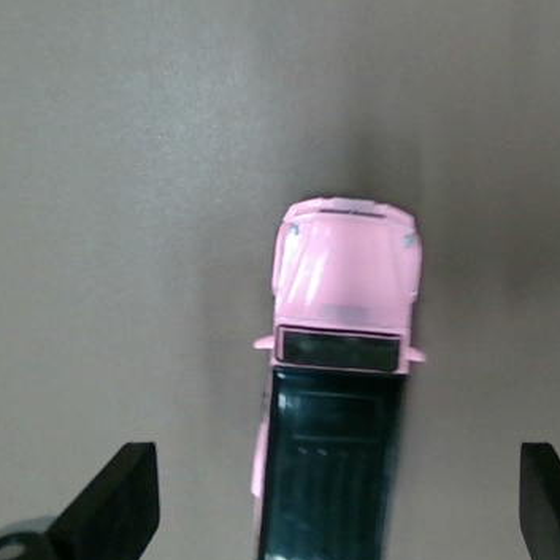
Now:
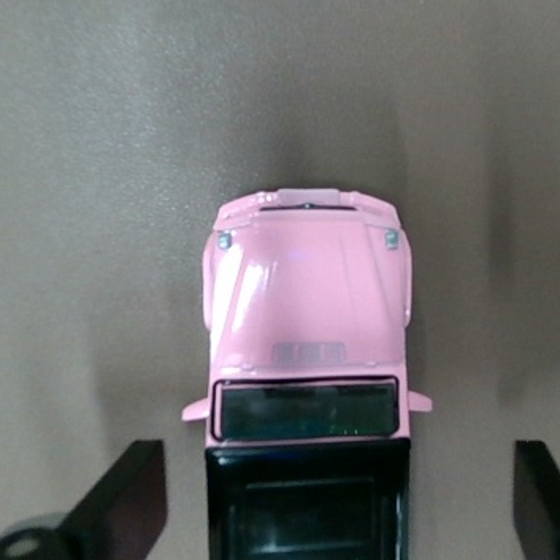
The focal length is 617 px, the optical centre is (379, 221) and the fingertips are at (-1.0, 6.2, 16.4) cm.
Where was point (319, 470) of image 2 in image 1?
[343, 388]
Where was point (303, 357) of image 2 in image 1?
[339, 315]
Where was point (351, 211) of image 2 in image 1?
[381, 219]
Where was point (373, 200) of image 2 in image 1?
[398, 211]
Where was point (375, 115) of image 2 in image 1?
[408, 137]
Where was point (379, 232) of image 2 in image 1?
[400, 235]
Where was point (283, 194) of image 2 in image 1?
[335, 201]
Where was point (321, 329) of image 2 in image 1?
[353, 297]
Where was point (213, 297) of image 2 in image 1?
[281, 267]
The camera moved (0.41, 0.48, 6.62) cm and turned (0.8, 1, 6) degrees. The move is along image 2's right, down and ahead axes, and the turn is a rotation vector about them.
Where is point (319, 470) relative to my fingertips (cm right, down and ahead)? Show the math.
Match in image 1: (343, 388)
Lens distortion: small
With the camera's turn undone = (343, 388) rotated by (-0.8, -1, -6) degrees = (350, 401)
Shift in y = 401 - 470 = -69 px
Pixels from centre = 401 - 221 = 180 px
Depth = (focal length × move down - pixels from centre × move ahead) / shift = (617 × 0.48 - 180 × 6.62) / (-69) = (296.16 - 1191.6) / (-69) = -895.44 / (-69) = 13.0 cm
Right of the camera = (x - centre x) × depth / focal length = (319 - 379) × 13.0 / 617 = -1.3 cm
Down from the camera = (y - centre y) × depth / focal length = (470 - 221) × 13.0 / 617 = 5.2 cm
Offset = (right, down, depth) - fingertips = (-1.3, 5.2, 13.0) - (-1.0, 6.2, 16.4) = (-0.3, -1.0, -3.4) cm
Would closing now pinch that exact spot? maybe
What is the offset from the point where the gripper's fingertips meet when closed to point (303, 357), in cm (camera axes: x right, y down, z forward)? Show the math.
Match in image 1: (339, 315)
Lens distortion: small
With the camera's turn undone = (339, 315) rotated by (-0.8, -1, -6) degrees = (339, 328)
Shift in x = 339 - 303 = 36 px
Pixels from centre = 339 - 379 = -40 px
Depth = (focal length × move right - pixels from centre × move ahead) / shift = (617 × 0.41 - (-40) × 6.62) / 36 = (252.97 - (-264.8)) / 36 = 517.77 / 36 = 14.4 cm
Right of the camera = (x - centre x) × depth / focal length = (303 - 379) × 14.4 / 617 = -1.8 cm
Down from the camera = (y - centre y) × depth / focal length = (357 - 221) × 14.4 / 617 = 3.2 cm
Offset = (right, down, depth) - fingertips = (-1.8, 3.2, 14.4) - (-1.0, 6.2, 16.4) = (-0.8, -3.0, -2.0) cm
Would closing now pinch that exact spot? no
